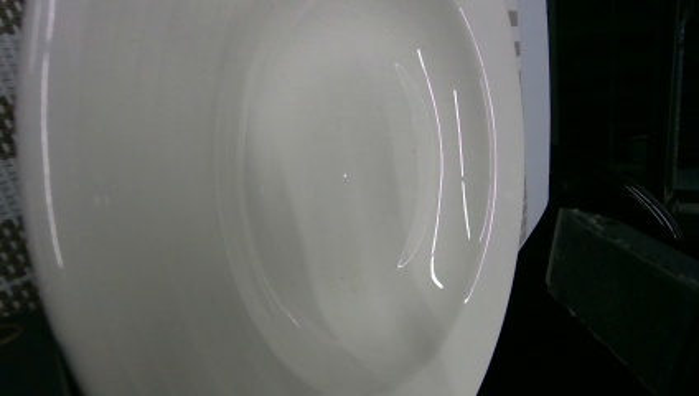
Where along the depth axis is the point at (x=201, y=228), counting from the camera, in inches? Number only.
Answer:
2.9
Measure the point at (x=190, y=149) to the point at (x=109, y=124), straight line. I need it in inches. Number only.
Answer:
0.6
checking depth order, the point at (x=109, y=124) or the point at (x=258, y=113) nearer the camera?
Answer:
point at (x=109, y=124)
